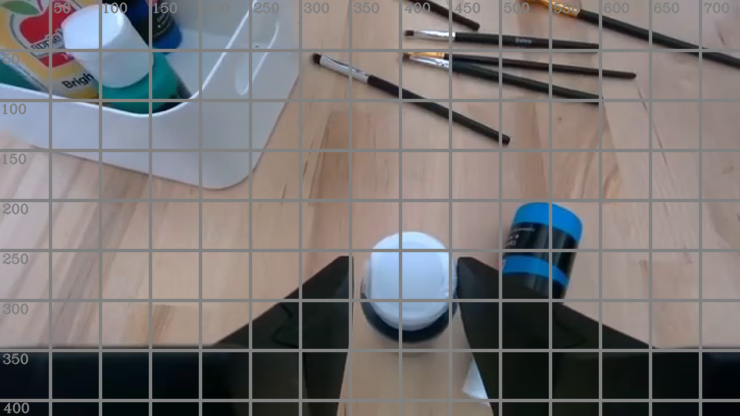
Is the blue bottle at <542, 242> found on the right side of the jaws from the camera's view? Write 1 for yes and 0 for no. 1
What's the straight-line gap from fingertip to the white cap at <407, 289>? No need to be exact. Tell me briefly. My estimate: 8 mm.
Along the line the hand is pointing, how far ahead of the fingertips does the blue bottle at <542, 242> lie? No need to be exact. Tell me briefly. 64 mm along the approach axis.
